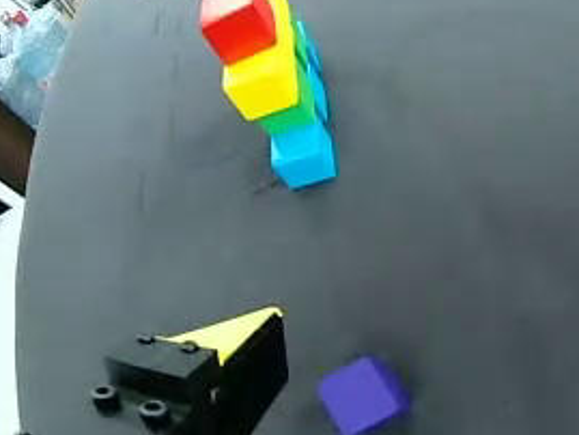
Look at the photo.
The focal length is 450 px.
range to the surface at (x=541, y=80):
24.5 centimeters.
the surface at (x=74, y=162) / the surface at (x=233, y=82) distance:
27.1 centimeters.
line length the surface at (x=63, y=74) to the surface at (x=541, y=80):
53.5 centimeters.
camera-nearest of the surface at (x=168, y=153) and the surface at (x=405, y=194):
The surface at (x=405, y=194).
